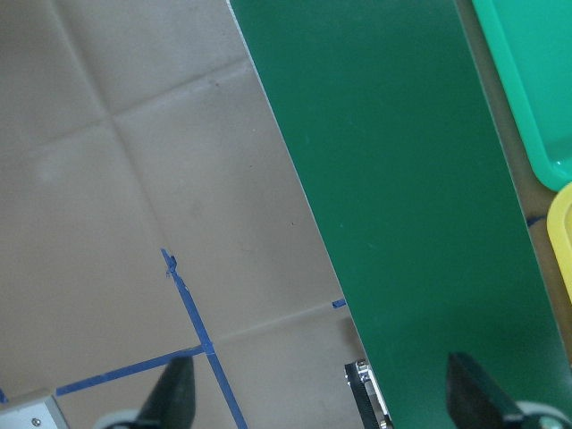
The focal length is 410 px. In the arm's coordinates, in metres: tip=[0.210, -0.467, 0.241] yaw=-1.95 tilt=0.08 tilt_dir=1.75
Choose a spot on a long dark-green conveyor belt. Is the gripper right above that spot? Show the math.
Long dark-green conveyor belt: at (370, 80)
Spot straight below the gripper: (318, 241)
Offset right in the picture ≈ 0.038 m
Offset up in the picture ≈ 0.134 m
Picture right, in the arm's axes = (cos(yaw), sin(yaw)) = (cos(-1.95), sin(-1.95)) = (-0.370, -0.929)
Picture up, in the arm's axes = (-sin(yaw), cos(yaw)) = (0.929, -0.370)
Move = offset right · picture right + offset up · picture up = 0.038 · (-0.370, -0.929) + 0.134 · (0.929, -0.370) = (0.110, -0.085) m
Target = tip + move = (0.210, -0.467) + (0.110, -0.085) = (0.320, -0.552) m
Distance to move = √(0.110² + (-0.085)²) = 0.139 m
Lined up (within 0.02 m)? 0.139 ≥ 0.02, so no
